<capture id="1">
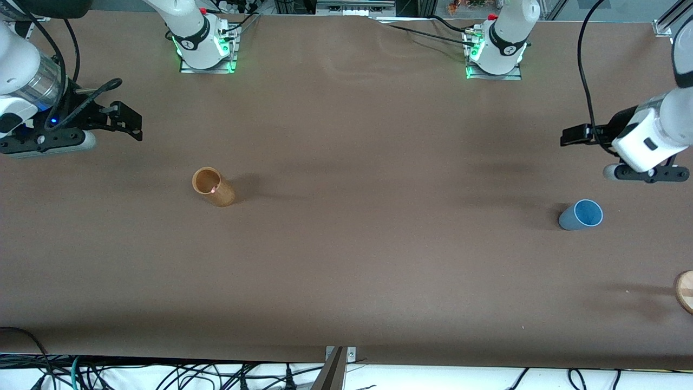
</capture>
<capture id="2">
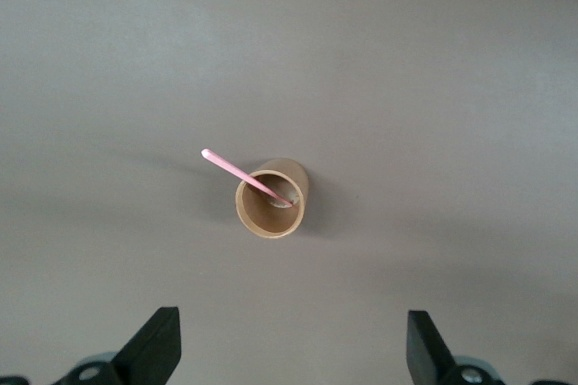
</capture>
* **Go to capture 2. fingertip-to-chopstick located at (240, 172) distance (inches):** 10.6
